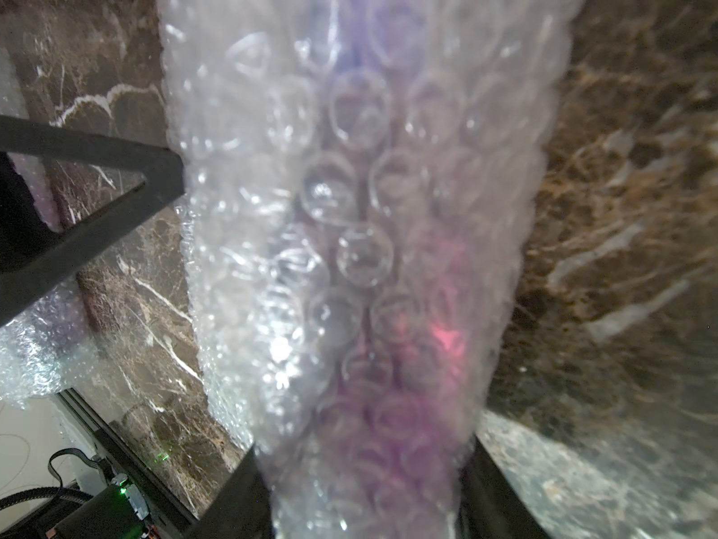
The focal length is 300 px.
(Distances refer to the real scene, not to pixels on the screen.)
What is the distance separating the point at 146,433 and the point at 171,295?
0.195 m

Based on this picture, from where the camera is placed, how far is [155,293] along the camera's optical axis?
0.212 metres

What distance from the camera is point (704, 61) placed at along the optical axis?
5.9 cm

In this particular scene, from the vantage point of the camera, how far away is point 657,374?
0.076 meters

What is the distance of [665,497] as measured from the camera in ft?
0.269

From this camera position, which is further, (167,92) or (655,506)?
(167,92)

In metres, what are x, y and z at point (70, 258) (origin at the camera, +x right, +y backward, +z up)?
(-0.101, -0.108, 0.003)

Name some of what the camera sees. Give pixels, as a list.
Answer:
- wine bottle (403, 337)

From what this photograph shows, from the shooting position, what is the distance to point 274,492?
6.8cm

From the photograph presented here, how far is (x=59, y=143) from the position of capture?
10.1 centimetres

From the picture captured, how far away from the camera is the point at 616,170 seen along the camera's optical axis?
0.229 feet

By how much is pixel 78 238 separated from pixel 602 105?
164mm

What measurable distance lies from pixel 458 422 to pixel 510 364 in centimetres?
3.9

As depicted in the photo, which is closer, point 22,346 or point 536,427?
point 536,427

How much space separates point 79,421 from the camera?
426 millimetres

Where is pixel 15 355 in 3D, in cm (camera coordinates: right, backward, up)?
(-28.2, -25.4, -6.6)

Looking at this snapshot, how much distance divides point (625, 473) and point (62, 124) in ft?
1.152

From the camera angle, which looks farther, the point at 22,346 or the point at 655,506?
the point at 22,346
